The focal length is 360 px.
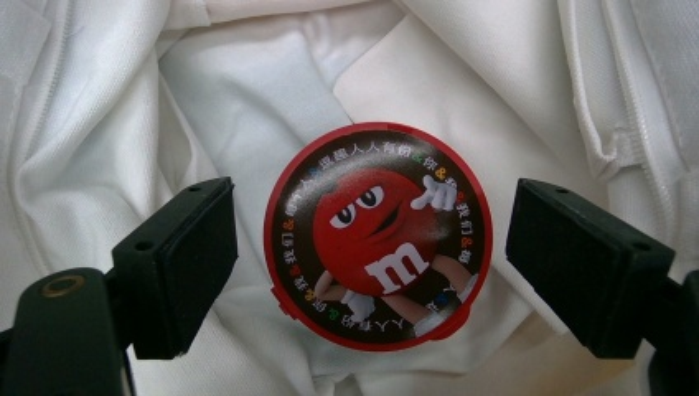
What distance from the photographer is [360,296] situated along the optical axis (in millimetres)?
97

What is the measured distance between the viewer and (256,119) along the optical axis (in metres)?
0.184

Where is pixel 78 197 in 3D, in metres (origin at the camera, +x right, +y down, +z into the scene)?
(-0.100, 0.000, 0.131)

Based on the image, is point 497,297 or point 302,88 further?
point 302,88

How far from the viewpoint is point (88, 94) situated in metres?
0.131

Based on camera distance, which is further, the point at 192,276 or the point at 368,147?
the point at 368,147

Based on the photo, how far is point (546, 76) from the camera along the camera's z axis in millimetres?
143

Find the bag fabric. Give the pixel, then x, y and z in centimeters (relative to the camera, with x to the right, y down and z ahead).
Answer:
(106, 99), at (-9.1, -3.7, 13.3)

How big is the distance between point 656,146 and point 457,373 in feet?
0.358

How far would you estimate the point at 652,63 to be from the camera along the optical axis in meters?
0.107

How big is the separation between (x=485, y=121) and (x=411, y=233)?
0.098 m

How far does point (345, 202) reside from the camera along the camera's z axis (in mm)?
98

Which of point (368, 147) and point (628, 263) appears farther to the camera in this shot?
point (368, 147)

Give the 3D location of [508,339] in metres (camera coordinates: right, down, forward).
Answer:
(0.071, 0.062, 0.158)

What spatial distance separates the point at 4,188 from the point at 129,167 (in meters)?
0.037

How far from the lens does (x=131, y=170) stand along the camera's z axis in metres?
0.140

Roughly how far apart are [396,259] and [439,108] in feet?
0.337

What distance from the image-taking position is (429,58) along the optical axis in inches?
6.80
